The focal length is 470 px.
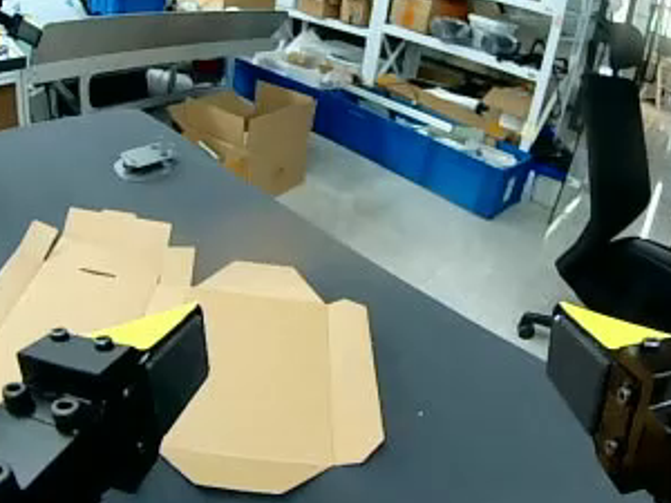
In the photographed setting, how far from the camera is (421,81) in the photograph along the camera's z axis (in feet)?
9.562

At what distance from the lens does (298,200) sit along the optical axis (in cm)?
216.9

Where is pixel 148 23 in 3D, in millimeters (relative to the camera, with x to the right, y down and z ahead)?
(-828, -925, 1732)

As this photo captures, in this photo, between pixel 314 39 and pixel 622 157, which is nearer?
pixel 622 157

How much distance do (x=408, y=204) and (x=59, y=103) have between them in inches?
79.80

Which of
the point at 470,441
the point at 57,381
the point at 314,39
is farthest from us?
the point at 314,39

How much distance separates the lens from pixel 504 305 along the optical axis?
170.3cm

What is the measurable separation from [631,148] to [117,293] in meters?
1.381

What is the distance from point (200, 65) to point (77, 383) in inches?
128.71

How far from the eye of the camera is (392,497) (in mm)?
318

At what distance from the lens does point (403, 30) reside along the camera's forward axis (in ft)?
8.486

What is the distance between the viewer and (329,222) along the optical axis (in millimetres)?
2048

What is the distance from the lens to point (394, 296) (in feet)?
1.698

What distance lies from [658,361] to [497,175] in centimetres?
218.6

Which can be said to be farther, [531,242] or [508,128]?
[508,128]

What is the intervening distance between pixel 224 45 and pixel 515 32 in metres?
1.637

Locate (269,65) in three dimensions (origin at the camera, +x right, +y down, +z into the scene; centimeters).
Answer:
(-45.1, -119.3, 289.2)

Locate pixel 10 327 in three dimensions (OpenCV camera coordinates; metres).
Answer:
(-0.313, 0.091, 0.375)

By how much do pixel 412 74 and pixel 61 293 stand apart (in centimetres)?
301.2

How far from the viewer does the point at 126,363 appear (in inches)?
3.27

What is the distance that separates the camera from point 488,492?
32.2cm

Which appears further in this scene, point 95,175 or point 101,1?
point 101,1

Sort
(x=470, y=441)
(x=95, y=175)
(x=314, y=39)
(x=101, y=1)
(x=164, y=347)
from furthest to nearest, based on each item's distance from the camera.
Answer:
(x=314, y=39), (x=101, y=1), (x=95, y=175), (x=470, y=441), (x=164, y=347)
